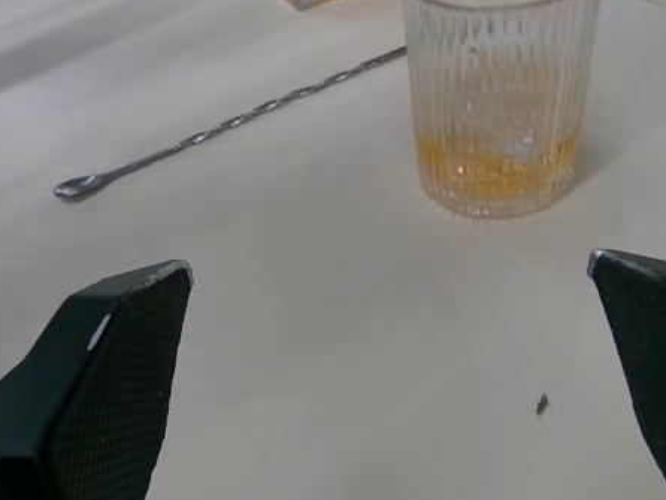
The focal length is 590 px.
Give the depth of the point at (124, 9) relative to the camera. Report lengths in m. Depth: 0.431 m.
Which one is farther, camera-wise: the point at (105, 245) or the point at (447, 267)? That's the point at (105, 245).
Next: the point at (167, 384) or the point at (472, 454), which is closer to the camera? I'd say the point at (167, 384).
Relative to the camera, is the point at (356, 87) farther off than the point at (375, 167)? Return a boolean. True
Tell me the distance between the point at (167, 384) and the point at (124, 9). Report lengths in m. Estimated: 0.416 m.
